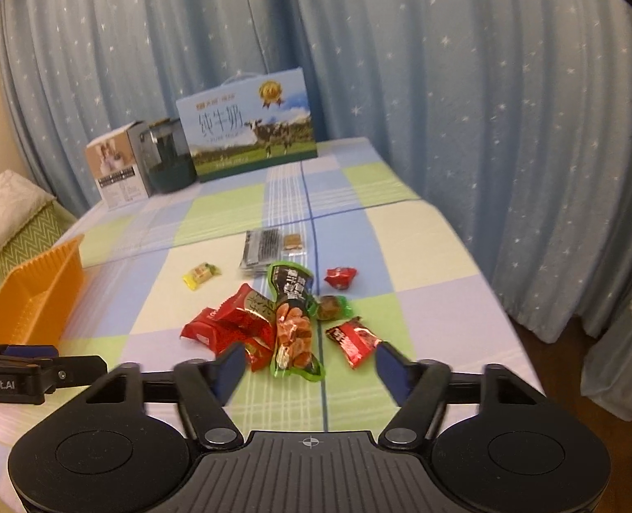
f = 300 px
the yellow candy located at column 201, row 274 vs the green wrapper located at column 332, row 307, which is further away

the yellow candy

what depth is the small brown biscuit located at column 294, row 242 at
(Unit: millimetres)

377 millimetres

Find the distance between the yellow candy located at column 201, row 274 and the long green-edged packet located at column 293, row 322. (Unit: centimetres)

16.7 centimetres

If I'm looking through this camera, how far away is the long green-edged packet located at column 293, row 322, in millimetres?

243 millimetres

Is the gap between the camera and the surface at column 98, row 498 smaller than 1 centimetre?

no

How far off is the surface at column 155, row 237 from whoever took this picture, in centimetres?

47.7 centimetres

